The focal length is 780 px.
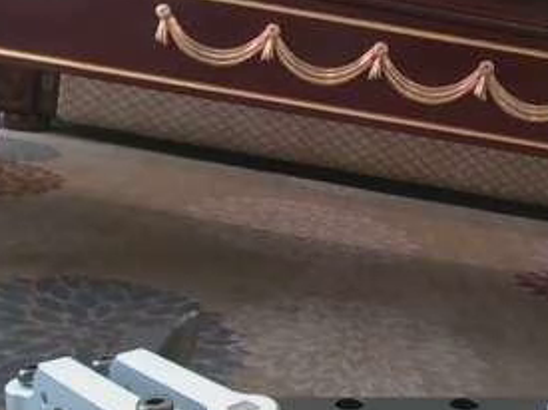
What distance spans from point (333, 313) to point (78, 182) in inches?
28.48

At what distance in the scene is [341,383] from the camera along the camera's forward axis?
0.901 metres

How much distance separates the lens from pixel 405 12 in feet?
2.489

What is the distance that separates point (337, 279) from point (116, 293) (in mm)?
361

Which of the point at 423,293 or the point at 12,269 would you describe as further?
the point at 423,293

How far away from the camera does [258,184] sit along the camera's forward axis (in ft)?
6.090

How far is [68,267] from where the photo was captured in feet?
3.728

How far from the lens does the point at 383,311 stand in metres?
1.149

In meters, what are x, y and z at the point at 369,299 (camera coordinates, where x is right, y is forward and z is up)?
(0.147, 1.190, -0.143)

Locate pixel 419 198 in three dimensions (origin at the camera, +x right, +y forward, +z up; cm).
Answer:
(37.4, 198.5, 1.8)

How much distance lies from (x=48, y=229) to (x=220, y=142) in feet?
2.461

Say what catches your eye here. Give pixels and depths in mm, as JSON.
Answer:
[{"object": "rail", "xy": [379, 66], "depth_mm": 777}]

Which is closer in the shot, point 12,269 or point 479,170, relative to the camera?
point 12,269

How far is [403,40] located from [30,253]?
667 mm

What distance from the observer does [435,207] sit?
190.3cm

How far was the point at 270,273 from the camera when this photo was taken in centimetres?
124.3

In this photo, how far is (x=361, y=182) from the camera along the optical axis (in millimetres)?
2018

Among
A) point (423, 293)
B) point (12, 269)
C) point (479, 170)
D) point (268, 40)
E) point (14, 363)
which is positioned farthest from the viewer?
point (479, 170)
